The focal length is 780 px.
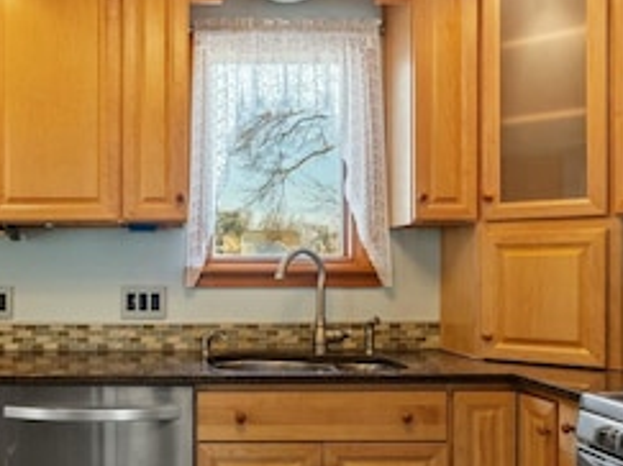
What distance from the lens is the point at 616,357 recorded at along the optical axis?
2.56 metres

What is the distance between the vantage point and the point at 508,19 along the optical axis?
281cm

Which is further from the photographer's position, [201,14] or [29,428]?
[201,14]

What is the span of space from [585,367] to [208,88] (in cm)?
163

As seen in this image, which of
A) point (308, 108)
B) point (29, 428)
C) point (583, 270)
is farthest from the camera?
point (308, 108)

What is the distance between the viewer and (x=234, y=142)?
121 inches

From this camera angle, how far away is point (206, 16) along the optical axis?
3006mm

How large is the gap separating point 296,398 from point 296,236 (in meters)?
0.88

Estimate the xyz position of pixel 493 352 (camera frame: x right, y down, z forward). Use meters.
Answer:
(0.59, 0.41, 2.78)

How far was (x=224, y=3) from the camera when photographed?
3.03m

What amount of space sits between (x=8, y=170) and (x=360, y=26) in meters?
1.44

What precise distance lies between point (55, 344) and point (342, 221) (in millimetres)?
1218

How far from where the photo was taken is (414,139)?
2810 millimetres

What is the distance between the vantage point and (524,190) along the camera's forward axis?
2.76 m

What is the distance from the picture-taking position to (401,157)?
2924 mm

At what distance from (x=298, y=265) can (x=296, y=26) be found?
0.91 meters

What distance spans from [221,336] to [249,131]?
2.67 feet

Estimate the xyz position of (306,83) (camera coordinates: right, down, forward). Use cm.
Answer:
(-4, -58, 311)

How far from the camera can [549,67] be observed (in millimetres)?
2742

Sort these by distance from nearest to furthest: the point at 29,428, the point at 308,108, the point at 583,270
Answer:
the point at 29,428 < the point at 583,270 < the point at 308,108

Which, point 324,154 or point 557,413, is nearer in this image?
point 557,413

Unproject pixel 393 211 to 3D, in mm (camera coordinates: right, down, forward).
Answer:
(282, -75, 3017)
